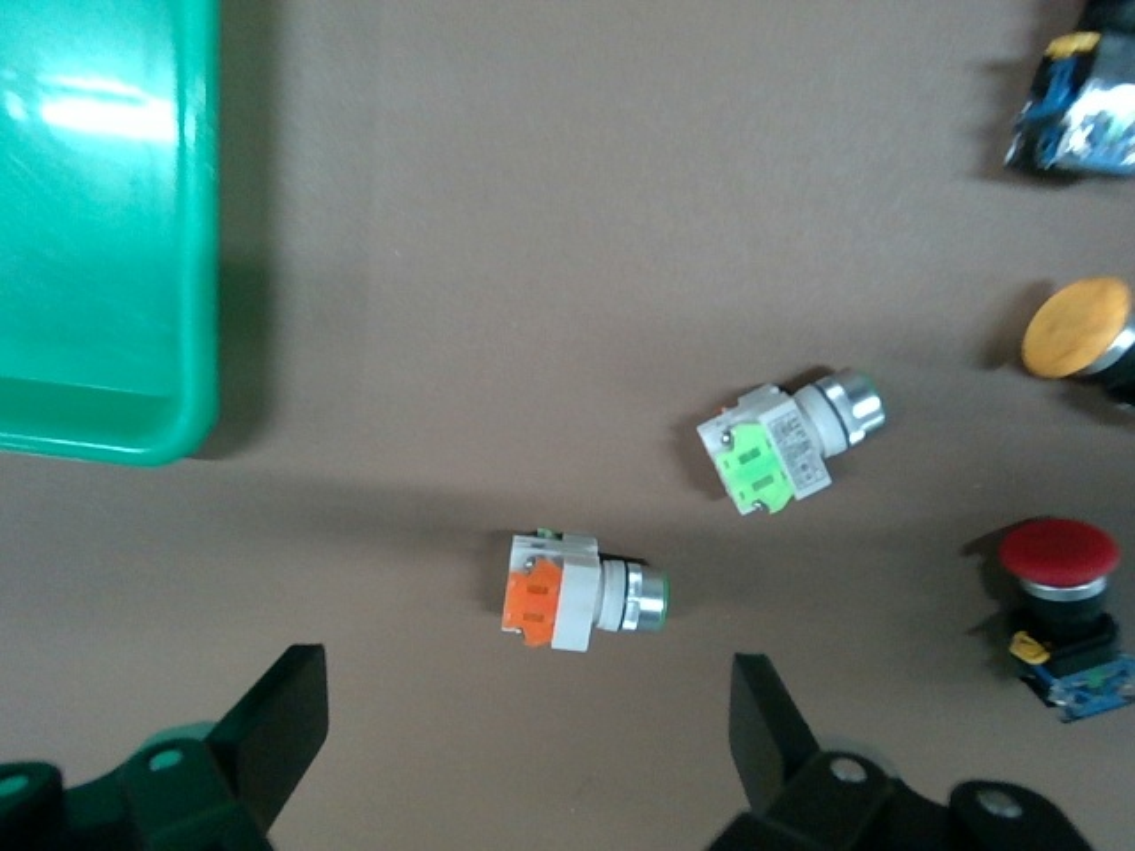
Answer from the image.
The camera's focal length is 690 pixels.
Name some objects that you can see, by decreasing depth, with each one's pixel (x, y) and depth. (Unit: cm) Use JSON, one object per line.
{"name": "red push button", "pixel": [1063, 554], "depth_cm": 26.6}
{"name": "orange and white switch", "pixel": [561, 587], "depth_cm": 25.8}
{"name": "green and white switch", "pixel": [770, 449], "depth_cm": 24.5}
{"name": "green plastic tray", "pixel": [109, 217], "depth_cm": 24.4}
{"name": "yellow push button", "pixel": [1080, 323], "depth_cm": 23.7}

